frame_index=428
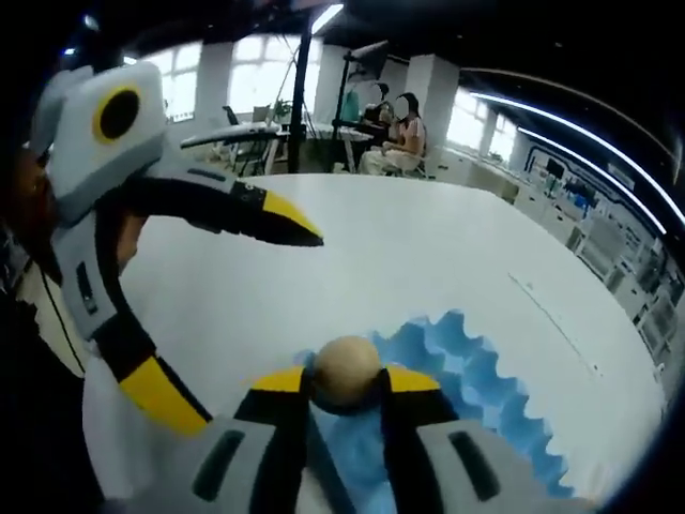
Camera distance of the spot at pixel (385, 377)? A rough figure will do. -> Approx. 101 millimetres
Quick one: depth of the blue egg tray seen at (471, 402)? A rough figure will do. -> Approx. 111 millimetres
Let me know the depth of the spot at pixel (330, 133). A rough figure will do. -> Approx. 1726 millimetres
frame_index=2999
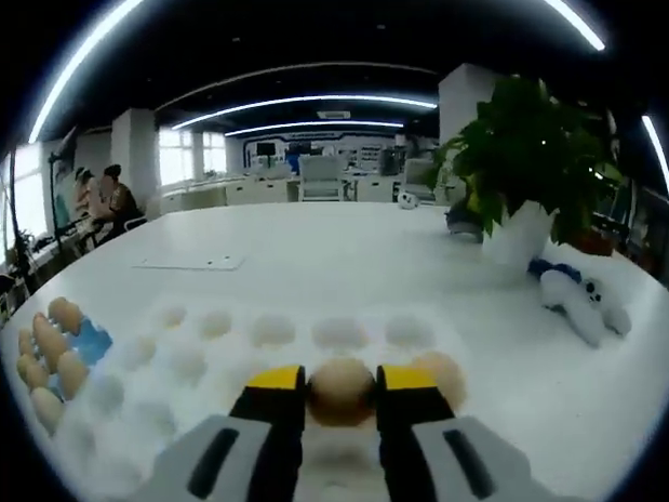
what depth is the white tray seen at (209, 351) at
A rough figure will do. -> Approx. 168 millimetres
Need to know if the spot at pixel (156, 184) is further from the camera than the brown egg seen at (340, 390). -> Yes
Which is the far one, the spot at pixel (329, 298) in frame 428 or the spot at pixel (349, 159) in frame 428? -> The spot at pixel (349, 159) in frame 428
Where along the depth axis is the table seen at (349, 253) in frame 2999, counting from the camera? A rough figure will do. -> Approx. 383 millimetres
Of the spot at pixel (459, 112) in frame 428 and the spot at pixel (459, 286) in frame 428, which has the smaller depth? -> The spot at pixel (459, 286) in frame 428
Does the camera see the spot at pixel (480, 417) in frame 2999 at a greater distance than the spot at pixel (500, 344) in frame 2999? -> No
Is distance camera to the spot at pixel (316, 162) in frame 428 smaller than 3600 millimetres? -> Yes
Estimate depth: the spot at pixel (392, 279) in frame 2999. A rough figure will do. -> Approx. 295 millimetres
